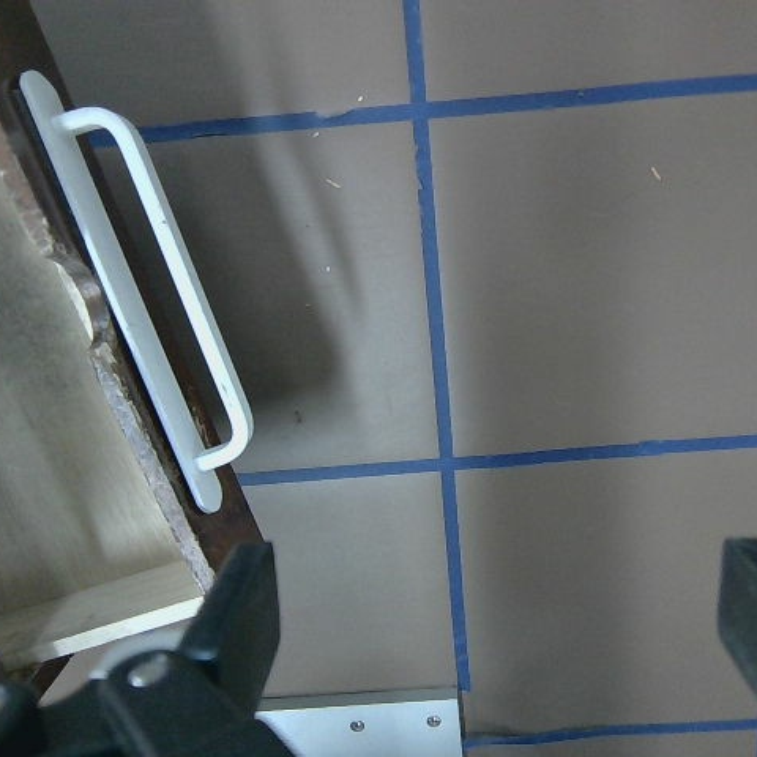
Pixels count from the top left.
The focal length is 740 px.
side shift to align with the white handle at (x=59, y=126)	6.9 inches left
fingers-to-white handle at (x=59, y=126) vertical offset, gripper frame	4.3 inches up
the white handle at (x=59, y=126) depth along approach from the jaw tips	6.6 inches
